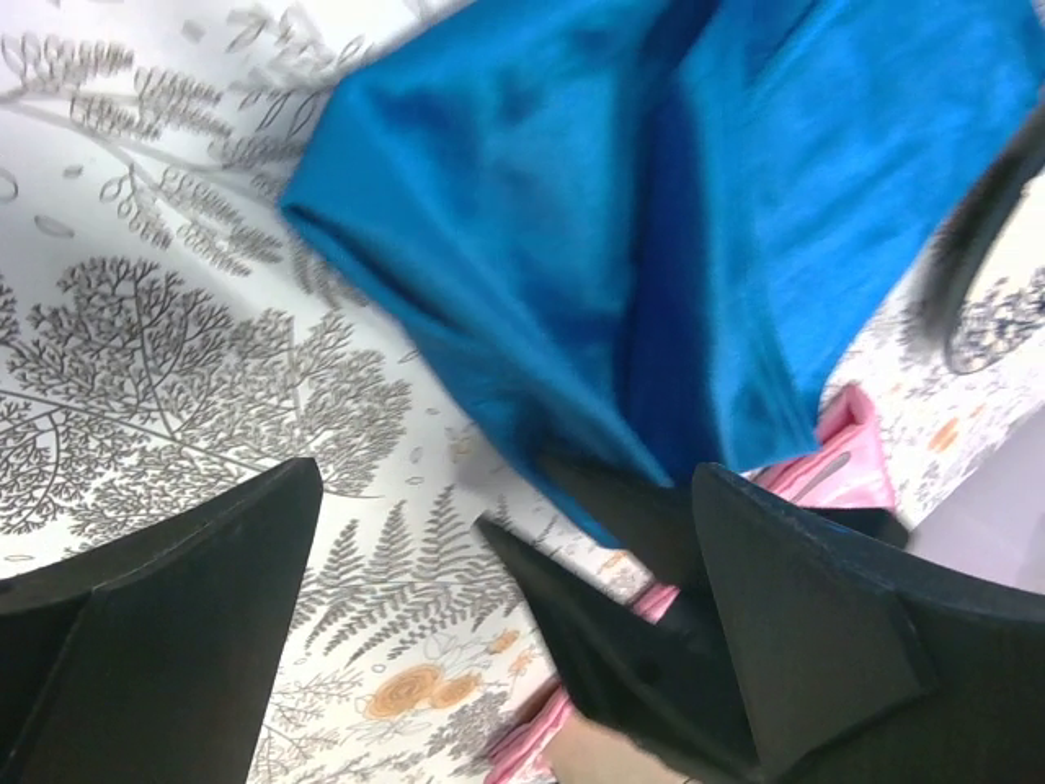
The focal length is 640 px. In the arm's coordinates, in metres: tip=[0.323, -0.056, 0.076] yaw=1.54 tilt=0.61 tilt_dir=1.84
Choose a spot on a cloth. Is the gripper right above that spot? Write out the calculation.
Cloth: at (622, 219)
Going straight down, the gripper lands at: (393, 350)
Error right in the picture ≈ 0.076 m
Error up in the picture ≈ 0.024 m
Picture right, in the arm's axes = (cos(yaw), sin(yaw)) = (cos(1.54), sin(1.54)) = (0.031, 1.000)
Picture up, in the arm's axes = (-sin(yaw), cos(yaw)) = (-1.000, 0.031)
Move = error right × picture right + error up × picture up = 0.076 × (0.031, 1.000) + 0.024 × (-1.000, 0.031) = (-0.022, 0.077) m
Target = tip + move = (0.323, -0.056) + (-0.022, 0.077) = (0.301, 0.021) m
Distance to move = √((-0.022)² + 0.077²) = 0.080 m
Lined up (within 0.02 m)? 0.080 ≥ 0.02, so no
